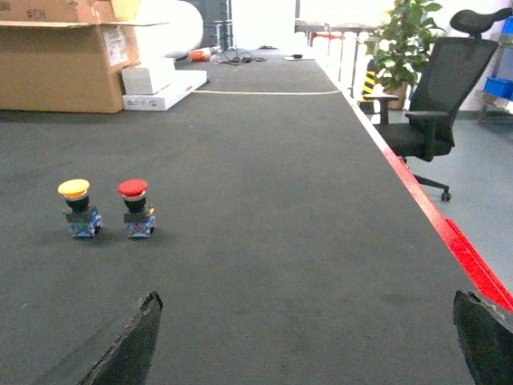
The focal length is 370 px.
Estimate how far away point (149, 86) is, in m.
1.12
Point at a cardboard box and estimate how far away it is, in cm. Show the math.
Location: (148, 79)
Edge pixels: (147, 63), (152, 94)
Span in pixels = sqrt((152 - 147)^2 + (94 - 63)^2) = 31 px
Actual span ≈ 9.1 cm
Depth = focal length * actual span / span in pixels = 370 * 9.1 / 31 = 108.6 cm
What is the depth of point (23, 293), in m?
0.41
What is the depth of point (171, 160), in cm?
79.5
